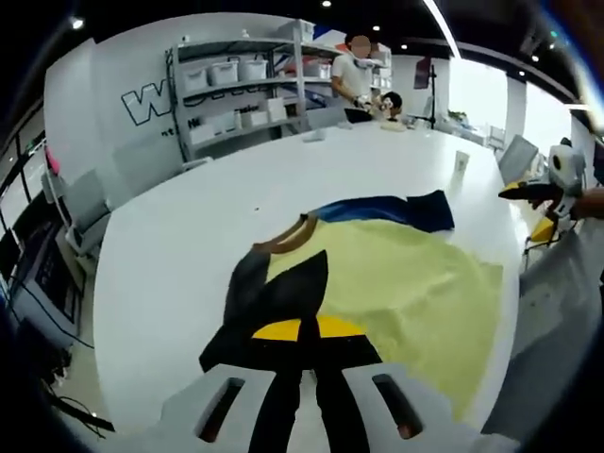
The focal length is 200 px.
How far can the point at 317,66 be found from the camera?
2278 millimetres

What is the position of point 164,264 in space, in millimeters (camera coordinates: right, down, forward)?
(-289, 78, 331)

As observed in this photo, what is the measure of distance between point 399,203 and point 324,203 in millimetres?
176

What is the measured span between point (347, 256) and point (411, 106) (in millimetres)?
5368

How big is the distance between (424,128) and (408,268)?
1.851 metres

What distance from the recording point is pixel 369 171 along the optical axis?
0.620m

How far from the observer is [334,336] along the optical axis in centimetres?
8.0

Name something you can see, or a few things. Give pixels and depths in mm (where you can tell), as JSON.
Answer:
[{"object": "desk stand shelves", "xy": [236, 90]}, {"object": "garment", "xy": [396, 282], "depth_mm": 268}, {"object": "person", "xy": [357, 79], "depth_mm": 1385}]

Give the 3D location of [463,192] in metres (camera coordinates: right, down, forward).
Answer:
(0.505, -0.107, 0.487)

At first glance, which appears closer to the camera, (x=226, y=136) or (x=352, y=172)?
(x=352, y=172)

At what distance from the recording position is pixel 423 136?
3.855 ft

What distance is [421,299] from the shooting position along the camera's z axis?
23.3 cm

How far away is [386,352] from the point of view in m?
0.185

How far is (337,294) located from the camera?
0.849 feet

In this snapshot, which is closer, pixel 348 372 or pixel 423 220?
pixel 348 372

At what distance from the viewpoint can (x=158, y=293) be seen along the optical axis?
0.272 metres

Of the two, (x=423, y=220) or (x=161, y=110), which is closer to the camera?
(x=423, y=220)

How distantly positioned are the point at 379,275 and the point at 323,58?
12.500ft
